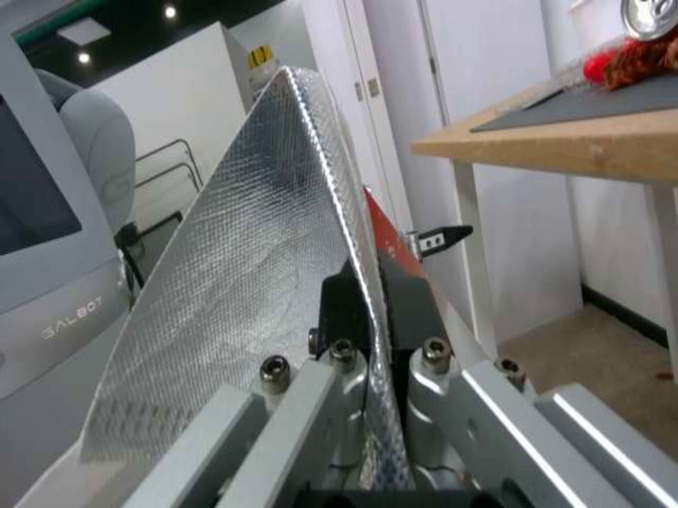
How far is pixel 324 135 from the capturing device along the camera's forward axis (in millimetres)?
124

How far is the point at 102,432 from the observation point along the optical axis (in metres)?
0.159

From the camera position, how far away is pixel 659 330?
1.073m

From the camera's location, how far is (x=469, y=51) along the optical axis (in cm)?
115.9

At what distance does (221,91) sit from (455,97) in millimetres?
2297

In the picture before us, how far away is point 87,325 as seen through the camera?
24.2 centimetres

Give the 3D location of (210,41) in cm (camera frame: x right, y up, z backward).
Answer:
(-108.0, 135.0, -283.1)

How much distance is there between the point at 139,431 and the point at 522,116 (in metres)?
0.510

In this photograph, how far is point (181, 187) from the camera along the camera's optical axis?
2855 mm

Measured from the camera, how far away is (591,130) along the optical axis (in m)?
0.247

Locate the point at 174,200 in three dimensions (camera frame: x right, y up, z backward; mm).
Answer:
(-1393, 352, -2854)

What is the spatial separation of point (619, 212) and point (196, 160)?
2.855 m

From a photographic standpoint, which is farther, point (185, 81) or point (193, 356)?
point (185, 81)

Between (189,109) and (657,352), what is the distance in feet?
10.257

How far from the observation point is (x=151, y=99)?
2.832 m

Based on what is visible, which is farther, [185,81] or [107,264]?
[185,81]

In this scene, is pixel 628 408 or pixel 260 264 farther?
pixel 628 408

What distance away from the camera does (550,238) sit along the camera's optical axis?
1.323 m

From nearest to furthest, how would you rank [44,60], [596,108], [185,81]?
1. [596,108]
2. [185,81]
3. [44,60]

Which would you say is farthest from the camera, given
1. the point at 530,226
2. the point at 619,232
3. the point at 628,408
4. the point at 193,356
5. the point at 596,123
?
the point at 530,226

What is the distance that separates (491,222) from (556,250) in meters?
0.284

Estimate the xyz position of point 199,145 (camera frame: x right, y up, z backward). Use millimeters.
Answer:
(-1201, 713, -2906)

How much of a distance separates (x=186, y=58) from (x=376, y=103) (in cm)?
240.9
